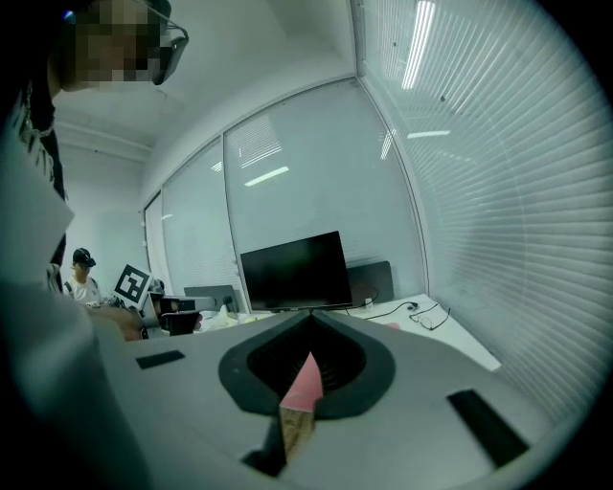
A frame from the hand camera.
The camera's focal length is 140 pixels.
**Question:** What distance separates the surface at column 192, row 270 from the camera, in inches? Format: JSON
**Answer:** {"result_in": 48}

**Question:** How far would I have to move to get from the surface at column 259, row 189 to the surface at column 386, row 135 in a straight line, in inches? Format: JSON
**Answer:** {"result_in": 36}

**Question:** For this image, is the camera closer to the surface at column 365, row 167 or not, when compared with the surface at column 278, row 225? Format: JSON
**Answer:** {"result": true}

